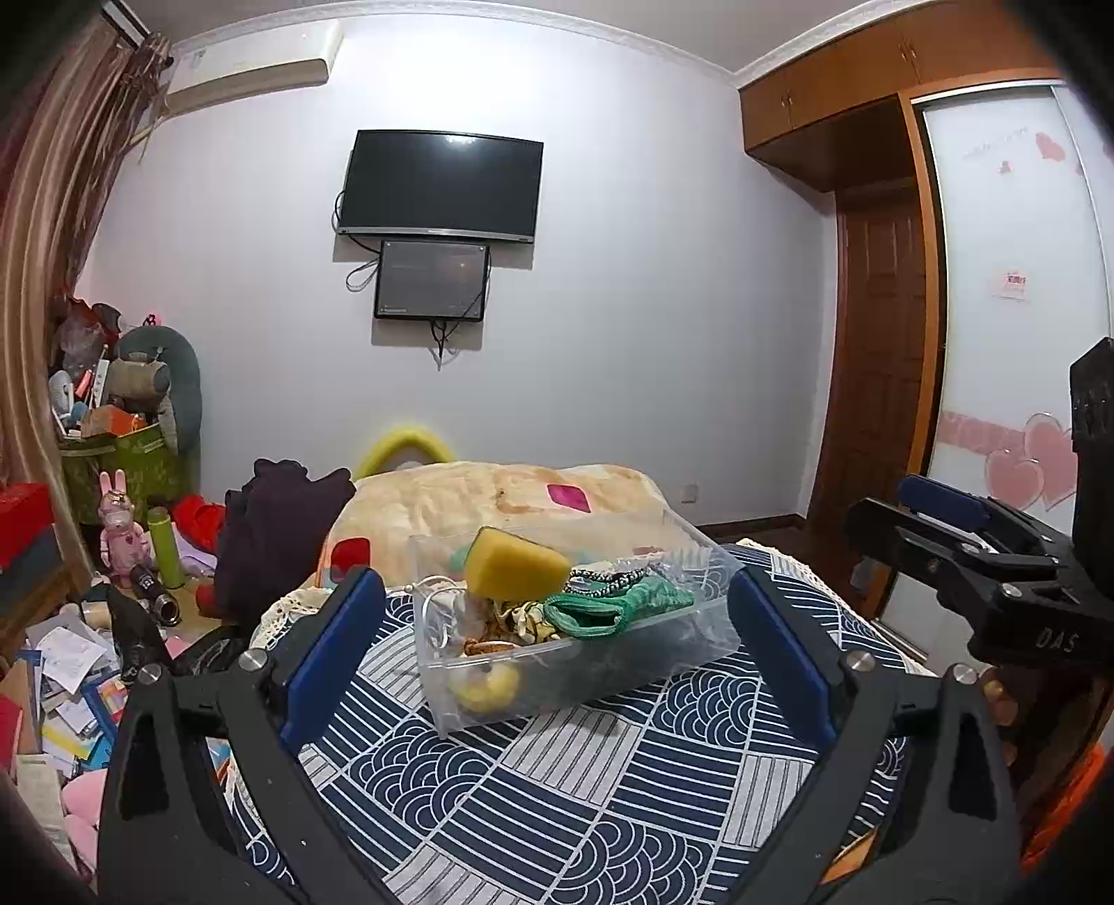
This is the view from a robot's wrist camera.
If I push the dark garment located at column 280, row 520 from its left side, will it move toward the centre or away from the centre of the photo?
Toward the centre
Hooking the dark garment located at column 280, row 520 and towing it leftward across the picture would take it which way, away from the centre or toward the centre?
Away from the centre
